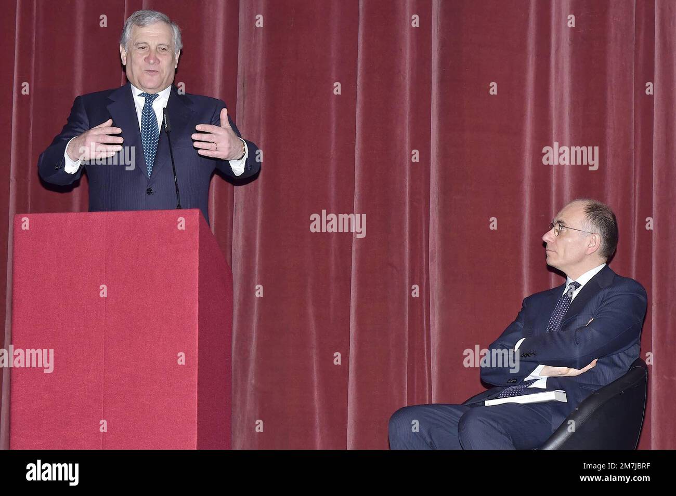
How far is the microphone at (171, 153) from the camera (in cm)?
244.5
